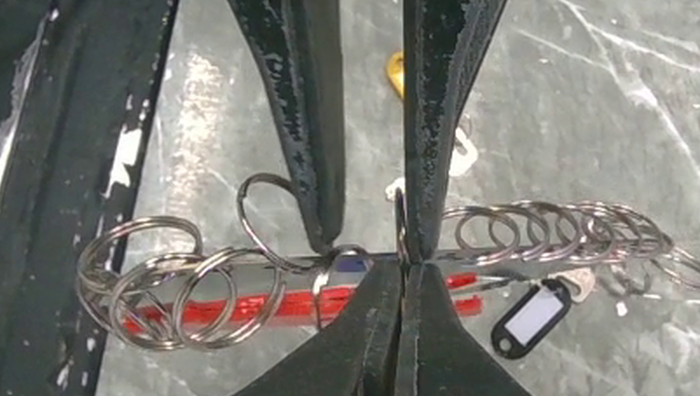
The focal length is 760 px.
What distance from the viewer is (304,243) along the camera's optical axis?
1.296ft

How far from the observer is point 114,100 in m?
0.411

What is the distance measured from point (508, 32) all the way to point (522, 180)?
0.087m

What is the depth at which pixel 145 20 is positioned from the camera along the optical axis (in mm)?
422

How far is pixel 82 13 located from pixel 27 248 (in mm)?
129

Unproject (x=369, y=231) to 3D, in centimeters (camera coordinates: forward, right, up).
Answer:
(39.5, 1.1, -1.7)

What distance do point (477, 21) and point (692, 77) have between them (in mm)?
345

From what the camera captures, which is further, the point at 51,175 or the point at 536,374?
the point at 51,175

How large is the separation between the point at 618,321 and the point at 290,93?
1.005ft

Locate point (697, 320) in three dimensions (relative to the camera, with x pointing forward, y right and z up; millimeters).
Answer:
(381, 183, -64)

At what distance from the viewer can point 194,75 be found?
416 mm

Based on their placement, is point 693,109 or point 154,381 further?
point 693,109

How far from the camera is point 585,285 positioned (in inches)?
15.16

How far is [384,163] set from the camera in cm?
40.3

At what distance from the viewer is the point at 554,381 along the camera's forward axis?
375mm

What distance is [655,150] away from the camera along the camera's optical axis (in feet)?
1.322

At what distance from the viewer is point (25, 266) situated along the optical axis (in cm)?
39.0

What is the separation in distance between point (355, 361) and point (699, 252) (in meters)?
0.350

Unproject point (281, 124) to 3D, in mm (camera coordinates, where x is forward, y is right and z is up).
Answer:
(131, -11, 13)

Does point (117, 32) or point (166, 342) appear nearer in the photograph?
point (166, 342)

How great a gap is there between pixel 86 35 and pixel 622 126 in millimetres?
294
